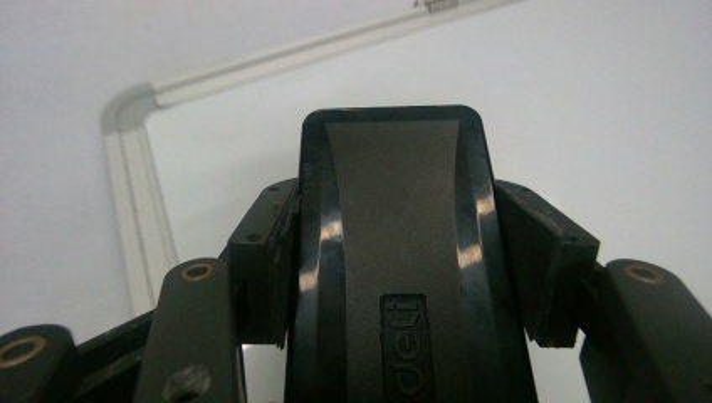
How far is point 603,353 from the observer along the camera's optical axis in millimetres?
61

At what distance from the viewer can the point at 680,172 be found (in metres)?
0.16

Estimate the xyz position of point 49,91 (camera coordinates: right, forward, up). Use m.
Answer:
(-0.156, 0.184, 0.056)

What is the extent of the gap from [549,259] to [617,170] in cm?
12.1

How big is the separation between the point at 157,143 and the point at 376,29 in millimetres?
121

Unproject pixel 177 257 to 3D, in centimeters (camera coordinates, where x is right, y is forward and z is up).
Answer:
(-6.6, 13.4, -2.1)

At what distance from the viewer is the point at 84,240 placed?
143 millimetres

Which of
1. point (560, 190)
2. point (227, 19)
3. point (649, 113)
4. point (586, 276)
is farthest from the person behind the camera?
point (227, 19)

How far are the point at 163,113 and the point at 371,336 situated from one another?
146 millimetres

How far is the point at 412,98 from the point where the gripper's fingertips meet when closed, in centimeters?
8.7

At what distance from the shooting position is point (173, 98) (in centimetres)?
16.8

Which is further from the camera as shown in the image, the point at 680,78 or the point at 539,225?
the point at 680,78

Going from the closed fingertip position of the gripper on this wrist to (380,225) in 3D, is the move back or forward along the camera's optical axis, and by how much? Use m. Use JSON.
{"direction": "back", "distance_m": 0.028}

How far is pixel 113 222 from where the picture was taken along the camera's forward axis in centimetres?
14.7

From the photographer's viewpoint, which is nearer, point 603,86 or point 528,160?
point 528,160

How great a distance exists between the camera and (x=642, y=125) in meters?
0.17

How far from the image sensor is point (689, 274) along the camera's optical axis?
13.7 cm

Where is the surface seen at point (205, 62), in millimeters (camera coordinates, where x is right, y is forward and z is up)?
(-81, 195, 75)

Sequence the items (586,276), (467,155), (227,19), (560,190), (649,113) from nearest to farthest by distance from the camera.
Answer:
(586,276) < (467,155) < (560,190) < (649,113) < (227,19)

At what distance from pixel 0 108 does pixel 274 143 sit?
14.0 cm

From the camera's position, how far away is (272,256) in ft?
0.23

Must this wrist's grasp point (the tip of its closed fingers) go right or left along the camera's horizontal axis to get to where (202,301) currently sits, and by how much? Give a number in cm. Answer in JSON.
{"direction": "left", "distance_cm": 3.5}

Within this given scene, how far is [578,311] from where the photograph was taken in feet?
0.23

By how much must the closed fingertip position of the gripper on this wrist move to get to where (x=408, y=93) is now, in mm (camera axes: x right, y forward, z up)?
(16, 64, 60)

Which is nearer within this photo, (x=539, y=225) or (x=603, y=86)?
(x=539, y=225)

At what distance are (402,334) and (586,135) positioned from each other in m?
0.15

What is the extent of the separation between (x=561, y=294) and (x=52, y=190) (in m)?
0.19
